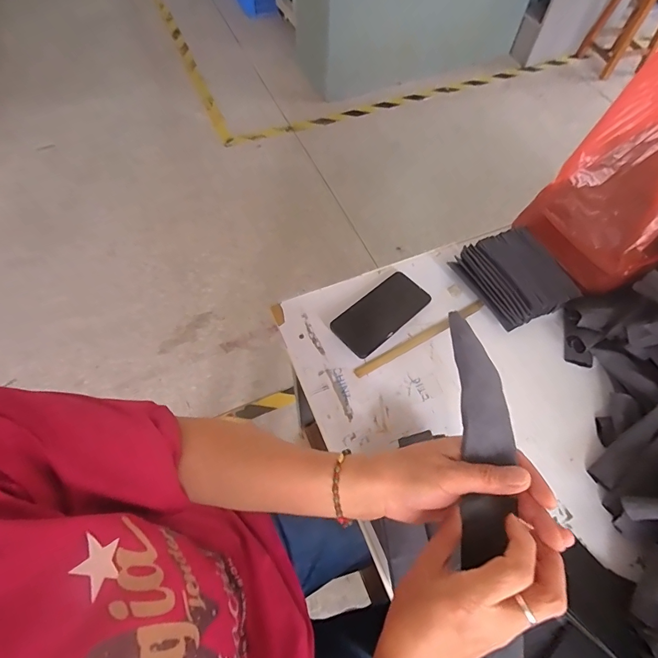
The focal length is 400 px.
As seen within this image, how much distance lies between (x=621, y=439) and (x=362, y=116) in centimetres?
204.6

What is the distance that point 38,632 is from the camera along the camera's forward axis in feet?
0.643

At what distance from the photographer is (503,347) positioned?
2.062 feet

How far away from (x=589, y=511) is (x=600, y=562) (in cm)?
5.7

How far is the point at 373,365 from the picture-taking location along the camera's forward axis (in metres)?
0.608

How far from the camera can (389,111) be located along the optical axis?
214.4 centimetres

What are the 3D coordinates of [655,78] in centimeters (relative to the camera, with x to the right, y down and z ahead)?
(42.0, -32.2, 51.2)

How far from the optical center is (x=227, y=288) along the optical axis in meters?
1.539

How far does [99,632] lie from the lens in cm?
21.9

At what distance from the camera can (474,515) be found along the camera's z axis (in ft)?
1.077

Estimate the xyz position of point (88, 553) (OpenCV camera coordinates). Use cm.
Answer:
(-14.2, 13.3, 23.6)

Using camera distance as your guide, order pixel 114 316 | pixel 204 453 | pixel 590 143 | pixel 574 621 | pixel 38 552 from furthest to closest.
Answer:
1. pixel 114 316
2. pixel 590 143
3. pixel 574 621
4. pixel 204 453
5. pixel 38 552

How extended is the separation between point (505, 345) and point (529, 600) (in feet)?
1.376

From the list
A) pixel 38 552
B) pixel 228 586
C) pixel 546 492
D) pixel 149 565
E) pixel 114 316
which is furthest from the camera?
pixel 114 316

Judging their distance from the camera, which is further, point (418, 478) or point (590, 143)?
point (590, 143)

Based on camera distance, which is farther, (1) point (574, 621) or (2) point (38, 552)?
(1) point (574, 621)

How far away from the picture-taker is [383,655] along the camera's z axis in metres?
0.291

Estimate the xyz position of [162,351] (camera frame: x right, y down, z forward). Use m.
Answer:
(-0.618, 0.083, 1.481)

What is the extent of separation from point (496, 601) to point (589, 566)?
13.03 inches

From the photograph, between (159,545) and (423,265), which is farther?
(423,265)

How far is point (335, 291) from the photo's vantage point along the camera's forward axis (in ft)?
2.180

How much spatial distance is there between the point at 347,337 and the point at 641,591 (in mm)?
460

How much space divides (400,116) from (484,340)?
185.0 cm
